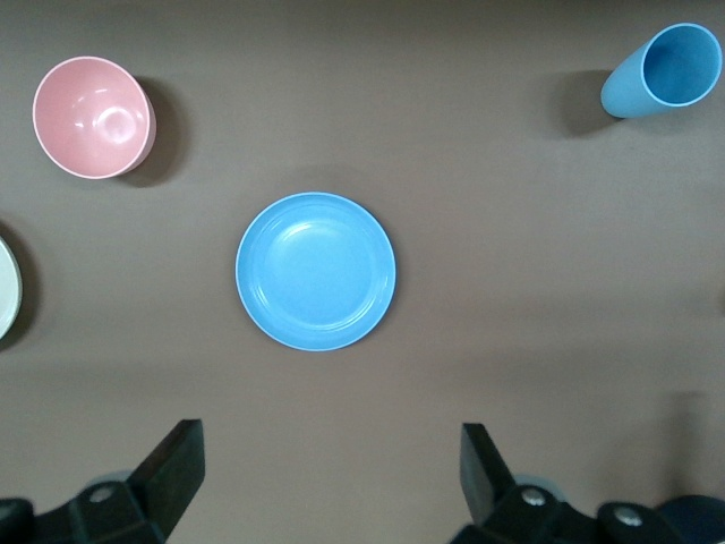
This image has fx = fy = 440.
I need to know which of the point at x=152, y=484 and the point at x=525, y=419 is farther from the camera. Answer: The point at x=525, y=419.
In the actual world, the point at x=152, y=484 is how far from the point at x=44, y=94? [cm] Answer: 56.4 cm.
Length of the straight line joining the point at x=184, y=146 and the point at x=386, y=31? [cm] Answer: 29.0 cm.
